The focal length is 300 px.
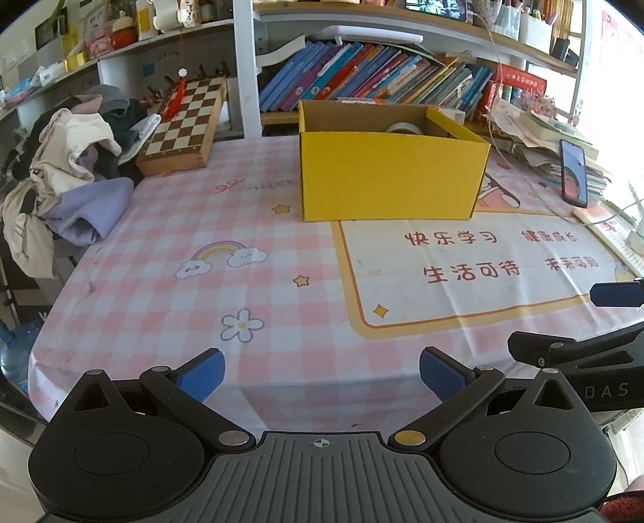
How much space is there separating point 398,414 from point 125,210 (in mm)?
491

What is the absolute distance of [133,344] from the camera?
23.7cm

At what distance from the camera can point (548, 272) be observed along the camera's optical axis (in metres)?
0.313

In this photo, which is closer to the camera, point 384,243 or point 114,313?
point 114,313

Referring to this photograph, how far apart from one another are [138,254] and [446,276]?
1.215 ft

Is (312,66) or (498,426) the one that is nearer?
(498,426)

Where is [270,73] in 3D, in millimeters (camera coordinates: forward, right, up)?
(613, -132, 506)

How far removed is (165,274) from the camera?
30.5 centimetres

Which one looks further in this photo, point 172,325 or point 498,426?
point 172,325

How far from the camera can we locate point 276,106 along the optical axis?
2.165 feet

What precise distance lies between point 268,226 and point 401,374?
23.9 centimetres

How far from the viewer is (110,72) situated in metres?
0.513

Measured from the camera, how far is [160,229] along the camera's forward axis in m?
0.369

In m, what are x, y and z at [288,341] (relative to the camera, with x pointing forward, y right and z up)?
(0.248, -0.029, -0.054)

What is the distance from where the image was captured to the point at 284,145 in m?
0.586

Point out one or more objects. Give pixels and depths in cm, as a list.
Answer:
- yellow cardboard box (388,175): 33.3 cm
- folded chessboard (183,121): 50.8 cm
- worktop (169,290): 28.8 cm

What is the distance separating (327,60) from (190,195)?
47.6cm

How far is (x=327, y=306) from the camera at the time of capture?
10.86 inches
